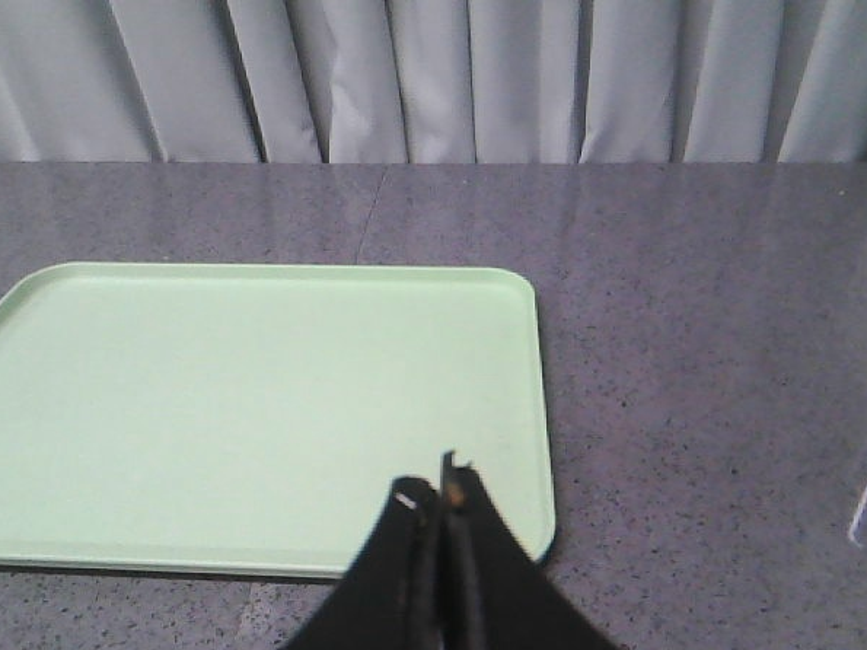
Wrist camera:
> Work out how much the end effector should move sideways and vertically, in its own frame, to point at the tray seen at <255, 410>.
Move the gripper 104 mm to the left and 120 mm down.
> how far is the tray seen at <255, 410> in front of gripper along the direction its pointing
282 mm along the approach axis.
